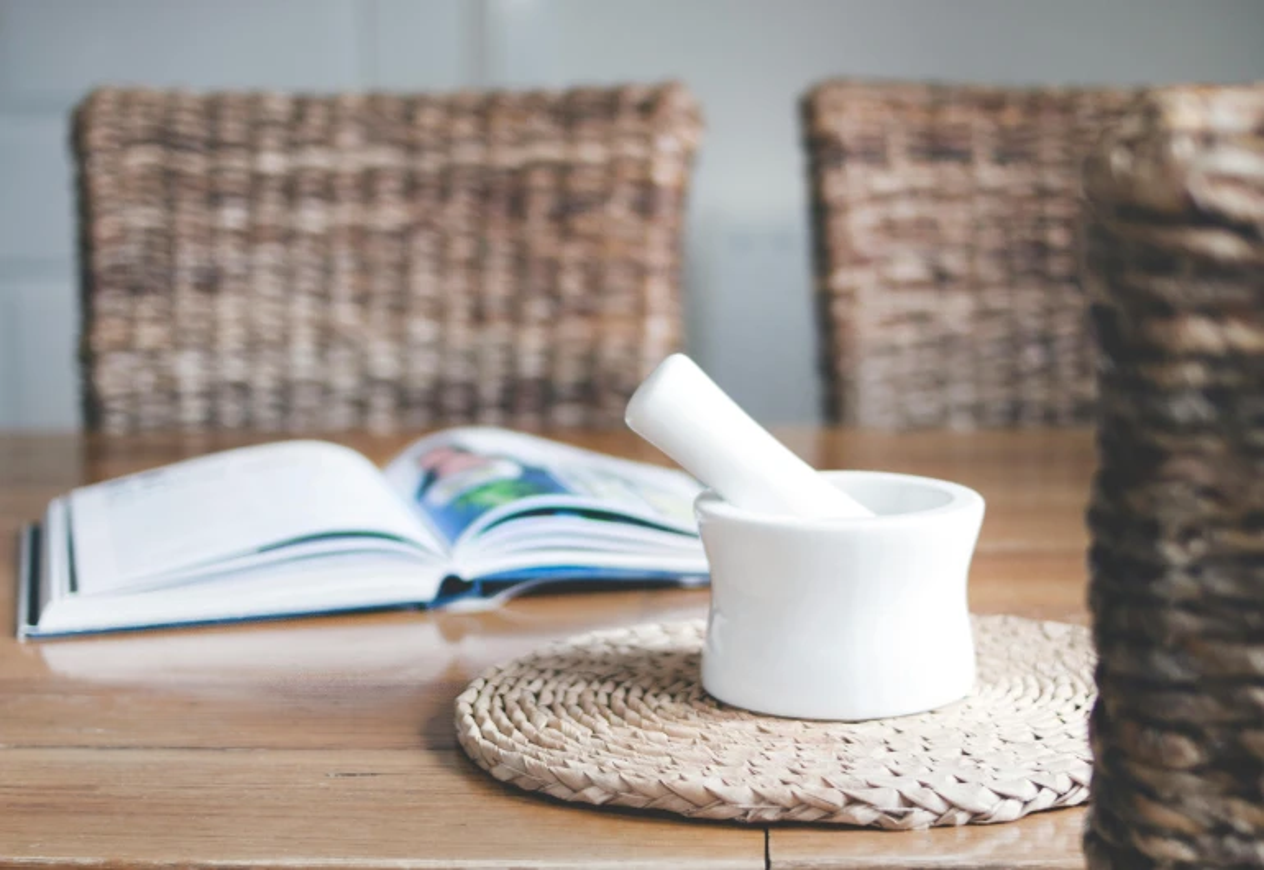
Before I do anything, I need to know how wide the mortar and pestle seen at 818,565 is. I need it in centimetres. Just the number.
13.3
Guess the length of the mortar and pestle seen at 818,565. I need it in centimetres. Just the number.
20.2
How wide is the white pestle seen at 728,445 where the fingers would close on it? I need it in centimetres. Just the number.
3.8
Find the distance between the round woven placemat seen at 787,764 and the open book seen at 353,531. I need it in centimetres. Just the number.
40.9
